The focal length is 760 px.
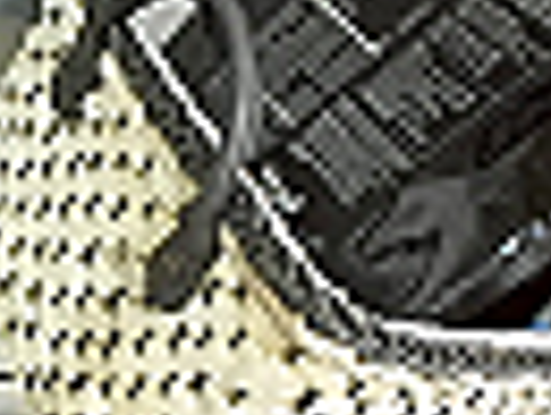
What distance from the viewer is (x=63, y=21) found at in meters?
0.41

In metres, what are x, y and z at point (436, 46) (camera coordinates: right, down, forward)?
(0.078, -0.078, 0.393)

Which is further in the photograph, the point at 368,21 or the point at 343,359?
the point at 368,21

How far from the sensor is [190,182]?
327mm

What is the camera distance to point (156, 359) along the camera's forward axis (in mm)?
324

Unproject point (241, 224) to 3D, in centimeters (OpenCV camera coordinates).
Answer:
(-1.4, 0.7, 30.4)

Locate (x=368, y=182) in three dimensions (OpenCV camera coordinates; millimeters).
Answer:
(46, -12, 391)

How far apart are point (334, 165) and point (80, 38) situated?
14.2 centimetres

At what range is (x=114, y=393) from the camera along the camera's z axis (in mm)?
337

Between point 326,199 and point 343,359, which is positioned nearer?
point 343,359

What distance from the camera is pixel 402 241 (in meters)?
0.39

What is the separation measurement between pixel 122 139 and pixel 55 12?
0.11m

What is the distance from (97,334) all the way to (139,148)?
9.0 centimetres

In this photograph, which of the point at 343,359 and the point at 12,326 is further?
the point at 12,326

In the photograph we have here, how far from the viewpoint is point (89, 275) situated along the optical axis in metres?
0.36

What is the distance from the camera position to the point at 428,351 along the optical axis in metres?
0.32

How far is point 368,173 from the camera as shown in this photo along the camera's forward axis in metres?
0.39

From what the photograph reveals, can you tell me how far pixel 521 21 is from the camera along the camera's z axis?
379mm

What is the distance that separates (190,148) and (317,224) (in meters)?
0.10

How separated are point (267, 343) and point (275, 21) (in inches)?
8.44

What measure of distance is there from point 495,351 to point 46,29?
28.7cm
